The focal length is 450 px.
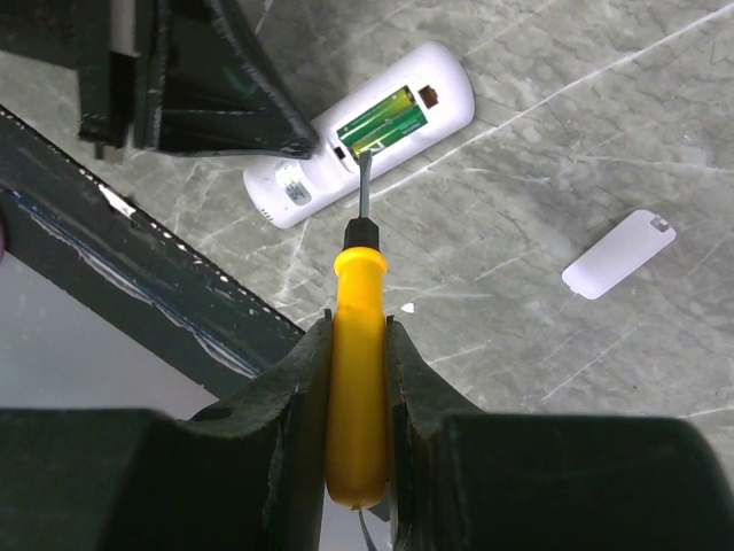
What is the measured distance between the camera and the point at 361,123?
237 millimetres

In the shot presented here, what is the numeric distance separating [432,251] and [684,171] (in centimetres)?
14.0

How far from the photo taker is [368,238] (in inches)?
6.44

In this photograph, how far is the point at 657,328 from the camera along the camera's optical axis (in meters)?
0.273

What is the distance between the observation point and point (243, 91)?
20.3 cm

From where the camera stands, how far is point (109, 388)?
430mm

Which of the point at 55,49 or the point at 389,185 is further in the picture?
the point at 389,185

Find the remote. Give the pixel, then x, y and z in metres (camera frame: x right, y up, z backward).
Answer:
(367, 126), at (-0.004, 0.077, -0.237)

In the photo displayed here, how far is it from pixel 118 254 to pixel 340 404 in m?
0.314

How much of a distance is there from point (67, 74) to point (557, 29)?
0.295 metres

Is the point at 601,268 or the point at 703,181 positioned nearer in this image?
the point at 703,181

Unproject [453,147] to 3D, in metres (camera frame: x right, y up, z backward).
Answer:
(0.044, 0.070, -0.252)

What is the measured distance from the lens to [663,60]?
0.688 feet

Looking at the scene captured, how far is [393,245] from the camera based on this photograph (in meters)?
0.289

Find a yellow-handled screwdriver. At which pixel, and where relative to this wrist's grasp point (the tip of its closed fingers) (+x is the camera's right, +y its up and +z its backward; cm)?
(357, 379), offset (0.1, -0.8, 3.6)

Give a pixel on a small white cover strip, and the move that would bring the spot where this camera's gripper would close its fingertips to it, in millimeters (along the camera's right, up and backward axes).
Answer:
(617, 254), offset (142, 29, -103)

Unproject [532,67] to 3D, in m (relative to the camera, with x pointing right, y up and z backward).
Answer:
(0.079, 0.103, -0.224)

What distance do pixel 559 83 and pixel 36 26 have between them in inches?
8.67

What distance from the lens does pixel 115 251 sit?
13.64 inches

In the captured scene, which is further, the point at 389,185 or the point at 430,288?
the point at 430,288
